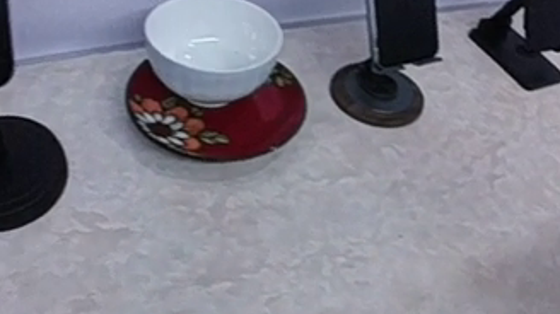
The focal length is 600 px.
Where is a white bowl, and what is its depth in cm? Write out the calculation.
Position in the image: (215, 45)
Opposite edges: (149, 49), (279, 49)
Apparent span = 279 - 149 = 130 px
True span ≈ 11.1 cm
Depth = focal length * true span / apparent span = 600 * 11.1 / 130 = 51.2 cm
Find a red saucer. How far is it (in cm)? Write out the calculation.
Position in the image: (243, 130)
Opposite edges: (128, 111), (304, 113)
Apparent span = sqrt((304 - 128)^2 + (113 - 111)^2) = 176 px
True span ≈ 15.1 cm
Depth = focal length * true span / apparent span = 600 * 15.1 / 176 = 51.5 cm
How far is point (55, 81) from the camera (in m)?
0.524
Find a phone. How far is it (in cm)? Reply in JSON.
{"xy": [402, 11], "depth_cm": 52.6}
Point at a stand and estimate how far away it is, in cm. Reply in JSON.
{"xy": [0, 169], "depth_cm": 41.1}
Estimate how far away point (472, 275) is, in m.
0.443
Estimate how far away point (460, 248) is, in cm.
46.4
